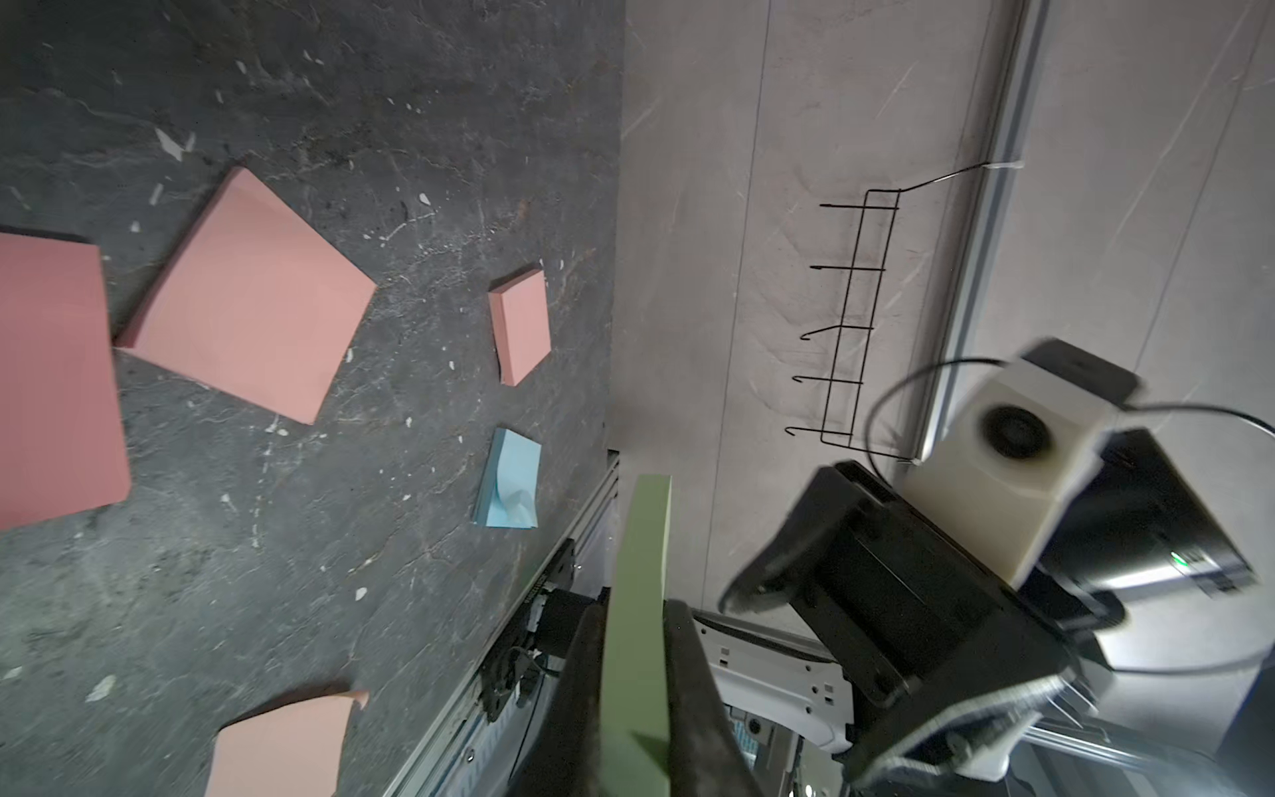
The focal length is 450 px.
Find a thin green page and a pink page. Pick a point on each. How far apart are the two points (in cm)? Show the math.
Thin green page: at (635, 687), depth ≈ 6.4 cm
Pink page: at (250, 317), depth ≈ 18.3 cm
Offset across the image ≈ 17.1 cm
Depth offset = 18.3 − 6.4 = 11.9 cm
Distance = √(offset across the image² + depth offset²) = √(17.1² + 11.9²) = 20.8 cm
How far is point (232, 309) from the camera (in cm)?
17.7
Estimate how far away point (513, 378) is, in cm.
38.2
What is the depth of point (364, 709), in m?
0.277
